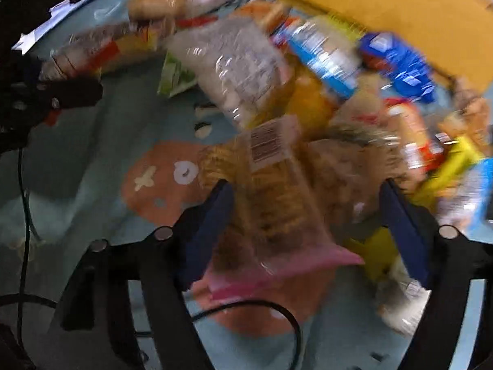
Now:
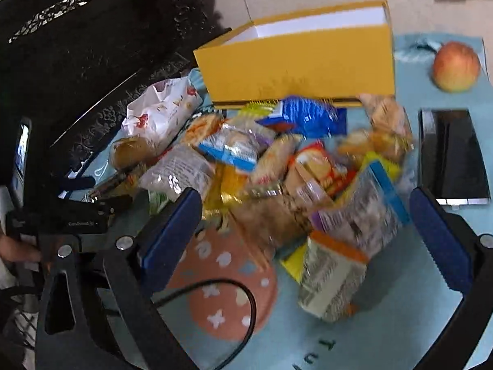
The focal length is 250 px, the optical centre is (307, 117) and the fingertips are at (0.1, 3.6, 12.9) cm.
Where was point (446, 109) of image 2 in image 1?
out of view
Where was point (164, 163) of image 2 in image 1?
[218, 33]
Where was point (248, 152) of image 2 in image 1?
[346, 75]
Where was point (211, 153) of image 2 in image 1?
[295, 51]
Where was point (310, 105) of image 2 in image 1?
[416, 56]
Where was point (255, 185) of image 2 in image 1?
[351, 121]
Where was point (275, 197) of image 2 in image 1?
[378, 148]
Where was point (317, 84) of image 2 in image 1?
[420, 40]
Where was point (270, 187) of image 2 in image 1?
[375, 133]
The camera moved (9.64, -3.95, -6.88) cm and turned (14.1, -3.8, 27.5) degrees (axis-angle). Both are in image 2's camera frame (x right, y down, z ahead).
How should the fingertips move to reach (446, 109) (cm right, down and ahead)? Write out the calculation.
Same point in image 1: out of view, so can't triangulate
Depth ≈ 30.2 cm
Right of the camera ≈ 18.8 cm
Down from the camera ≈ -1.2 cm
From the fingertips = (right, down, depth) - fingertips = (18.8, -1.2, 30.2) - (0.1, 3.6, 12.9) = (18.7, -4.8, 17.3) cm
Between the fingers? no
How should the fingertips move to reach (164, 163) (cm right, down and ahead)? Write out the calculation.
Same point in image 1: (218, 33)
Lens distortion: too large to triangulate
Depth ≈ 25.1 cm
Right of the camera ≈ -16.5 cm
Down from the camera ≈ 5.3 cm
From the fingertips = (right, down, depth) - fingertips = (-16.5, 5.3, 25.1) - (0.1, 3.6, 12.9) = (-16.6, 1.7, 12.2) cm
Between the fingers? no
